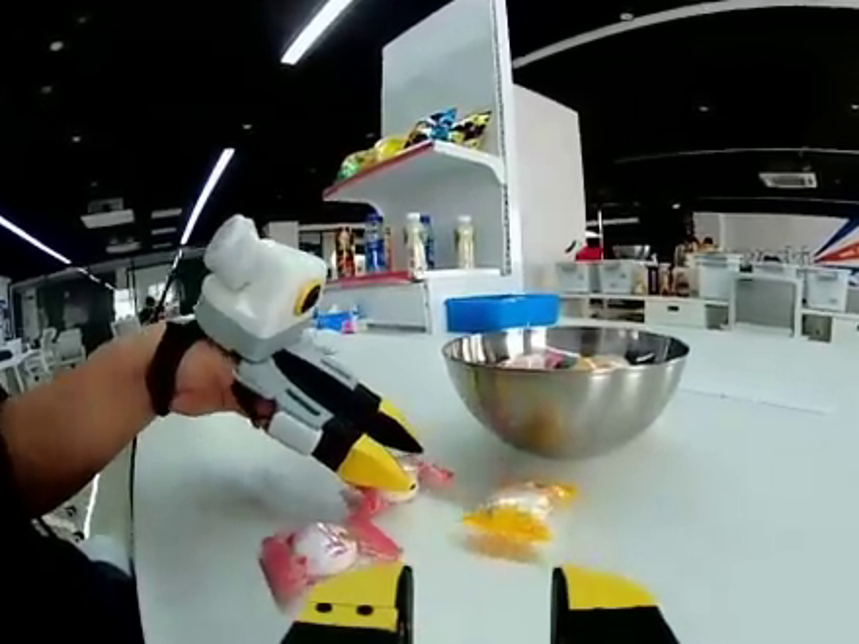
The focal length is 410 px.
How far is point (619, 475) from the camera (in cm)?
29.1
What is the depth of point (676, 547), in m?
0.198
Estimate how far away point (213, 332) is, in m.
0.219
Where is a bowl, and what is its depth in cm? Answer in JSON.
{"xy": [551, 412], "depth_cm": 25.7}
